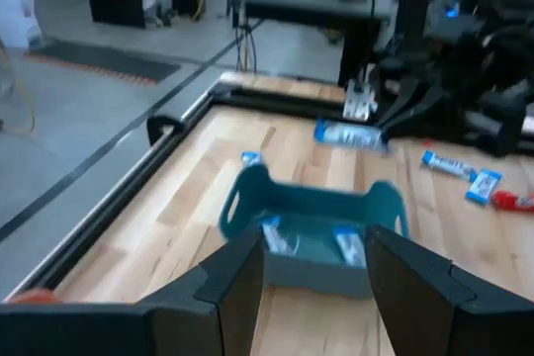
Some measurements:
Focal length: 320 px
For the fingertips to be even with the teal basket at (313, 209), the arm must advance 309 mm.
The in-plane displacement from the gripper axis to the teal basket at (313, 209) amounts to 27 mm right and 133 mm down.
